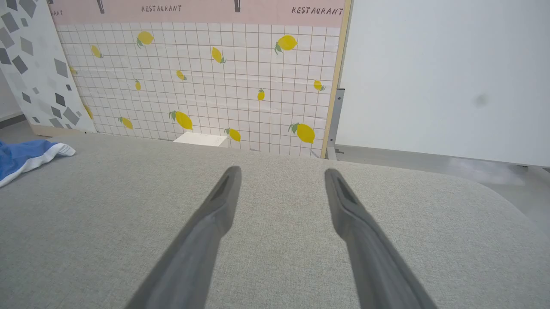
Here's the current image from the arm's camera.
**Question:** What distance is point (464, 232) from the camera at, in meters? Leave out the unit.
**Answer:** 0.283

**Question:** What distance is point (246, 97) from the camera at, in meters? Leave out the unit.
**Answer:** 0.905

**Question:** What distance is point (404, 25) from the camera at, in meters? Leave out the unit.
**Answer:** 0.814

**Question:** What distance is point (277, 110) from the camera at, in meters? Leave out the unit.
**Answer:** 0.905

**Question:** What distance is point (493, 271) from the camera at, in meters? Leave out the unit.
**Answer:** 0.232

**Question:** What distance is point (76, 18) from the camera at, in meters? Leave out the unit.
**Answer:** 0.859

